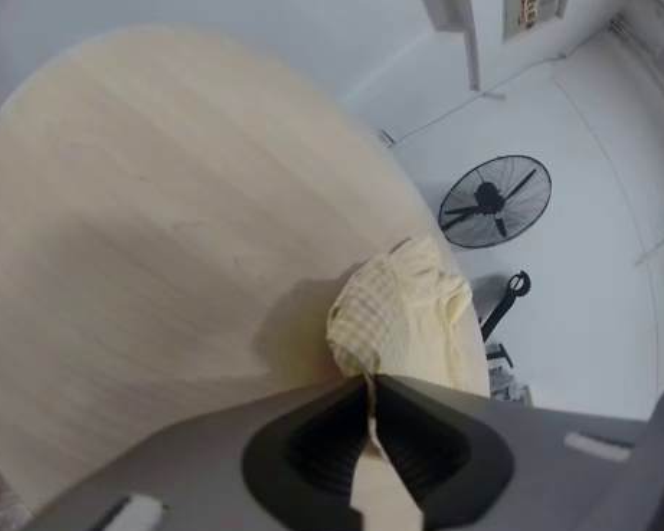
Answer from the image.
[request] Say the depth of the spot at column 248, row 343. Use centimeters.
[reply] The depth is 11.8 cm.
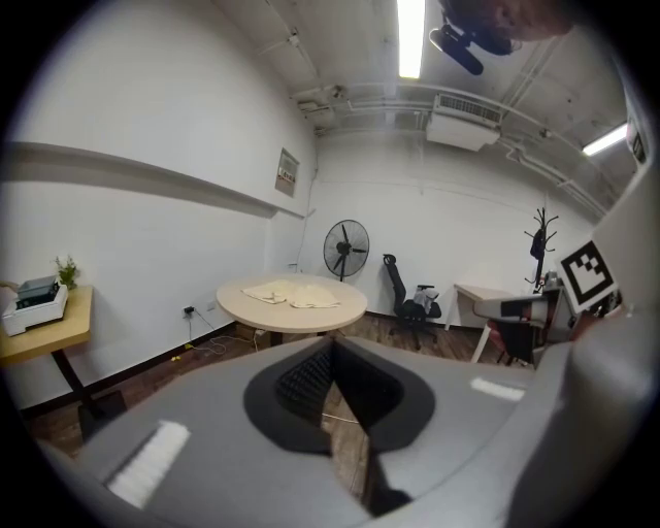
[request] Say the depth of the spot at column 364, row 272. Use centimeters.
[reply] The depth is 232.8 cm.
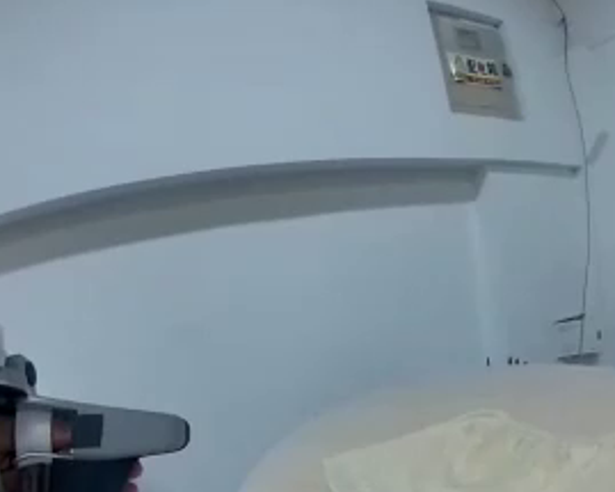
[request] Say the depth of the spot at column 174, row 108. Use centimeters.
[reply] The depth is 110.5 cm.
